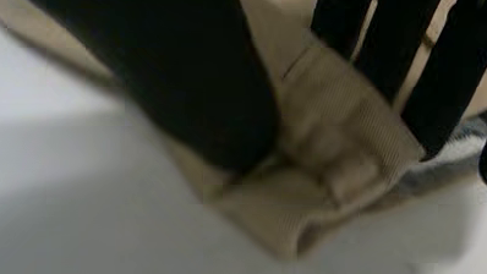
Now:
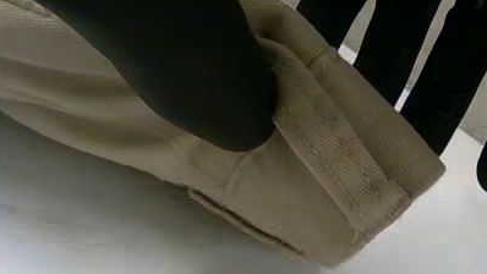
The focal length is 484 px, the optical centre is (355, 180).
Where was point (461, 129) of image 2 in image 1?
out of view
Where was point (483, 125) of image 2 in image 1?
out of view
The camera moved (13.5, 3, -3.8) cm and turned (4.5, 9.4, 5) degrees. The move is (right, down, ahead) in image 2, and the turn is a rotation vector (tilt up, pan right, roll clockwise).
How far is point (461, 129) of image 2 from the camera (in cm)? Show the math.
In image 1: out of view, so can't triangulate
Depth by eye ~ 61.0 cm
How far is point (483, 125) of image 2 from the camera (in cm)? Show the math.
In image 1: out of view, so can't triangulate
Depth by eye ~ 59.9 cm
